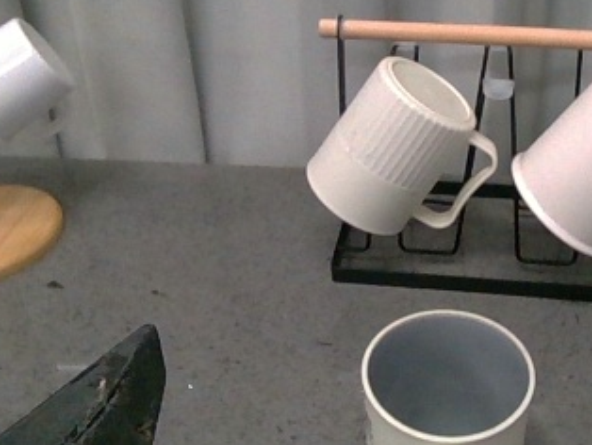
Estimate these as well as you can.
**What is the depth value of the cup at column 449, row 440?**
0.320 m

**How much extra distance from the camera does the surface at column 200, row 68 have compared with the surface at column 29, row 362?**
0.169 m

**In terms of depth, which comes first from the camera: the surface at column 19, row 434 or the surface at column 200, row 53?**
the surface at column 19, row 434

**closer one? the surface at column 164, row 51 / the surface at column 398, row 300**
the surface at column 398, row 300

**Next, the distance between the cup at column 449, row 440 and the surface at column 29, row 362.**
0.308 m

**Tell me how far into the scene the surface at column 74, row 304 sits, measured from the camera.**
0.565 m

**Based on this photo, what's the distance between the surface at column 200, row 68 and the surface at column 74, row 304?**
0.242 m

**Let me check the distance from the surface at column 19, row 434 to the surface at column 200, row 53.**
0.624 m

